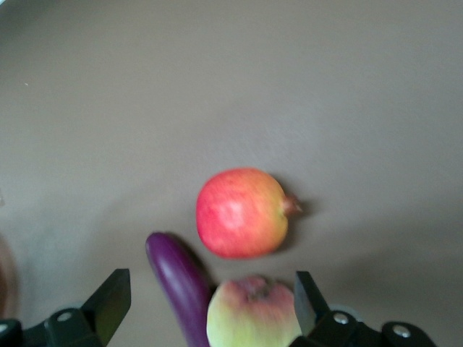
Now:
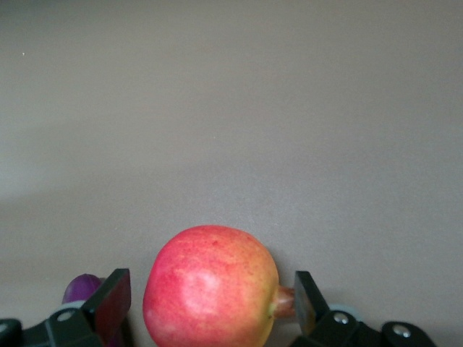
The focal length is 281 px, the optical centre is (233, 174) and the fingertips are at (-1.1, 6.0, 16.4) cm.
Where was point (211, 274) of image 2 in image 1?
[234, 202]
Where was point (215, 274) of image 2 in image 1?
[236, 201]
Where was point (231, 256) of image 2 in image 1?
[243, 187]
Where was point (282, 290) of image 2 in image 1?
[284, 197]
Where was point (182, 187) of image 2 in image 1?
[196, 149]
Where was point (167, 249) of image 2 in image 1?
[201, 195]
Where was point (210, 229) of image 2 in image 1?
[225, 174]
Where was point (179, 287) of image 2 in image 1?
[216, 216]
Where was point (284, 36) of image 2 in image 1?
out of view
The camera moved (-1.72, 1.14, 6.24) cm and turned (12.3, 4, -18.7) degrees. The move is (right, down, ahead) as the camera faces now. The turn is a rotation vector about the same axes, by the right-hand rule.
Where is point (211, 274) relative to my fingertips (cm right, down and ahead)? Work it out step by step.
Same point in image 1: (234, 202)
Lens distortion: small
Corrected for the turn = (234, 202) rotated by (-12.3, -4, 18.7) degrees = (195, 260)
Shift in x = 195 − 211 = -16 px
Pixels from centre = 195 − 233 = -38 px
Depth = (focal length × move right − pixels from centre × move ahead) ÷ shift = (281 × (-1.72) − (-38) × 6.24) ÷ (-16) = (-483.32 − (-237.12)) ÷ (-16) = -246.2 ÷ (-16) = 15.4 cm
Right of the camera = (x − centre x) × depth ÷ focal length = (211 − 233) × 15.4 ÷ 281 = -1.2 cm
Down from the camera = (y − centre y) × depth ÷ focal length = (274 − 174) × 15.4 ÷ 281 = 5.5 cm
Offset = (right, down, depth) − fingertips = (-1.2, 5.5, 15.4) − (-1.1, 6.0, 16.4) = (-0.1, -0.5, -1.0) cm
Between the fingers? yes
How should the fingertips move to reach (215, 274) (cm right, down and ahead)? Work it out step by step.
Same point in image 1: (236, 201)
Lens distortion: small
Corrected for the turn = (236, 201) rotated by (-12.3, -4, 18.7) degrees = (197, 259)
Shift in x = 197 − 215 = -18 px
Pixels from centre = 197 − 233 = -36 px
Depth = (focal length × move right − pixels from centre × move ahead) ÷ shift = (281 × (-1.72) − (-36) × 6.24) ÷ (-18) = (-483.32 − (-224.64)) ÷ (-18) = -258.68 ÷ (-18) = 14.4 cm
Right of the camera = (x − centre x) × depth ÷ focal length = (215 − 233) × 14.4 ÷ 281 = -0.9 cm
Down from the camera = (y − centre y) × depth ÷ focal length = (274 − 174) × 14.4 ÷ 281 = 5.1 cm
Offset = (right, down, depth) − fingertips = (-0.9, 5.1, 14.4) − (-1.1, 6.0, 16.4) = (0.2, -0.9, -2.0) cm
Between the fingers? maybe
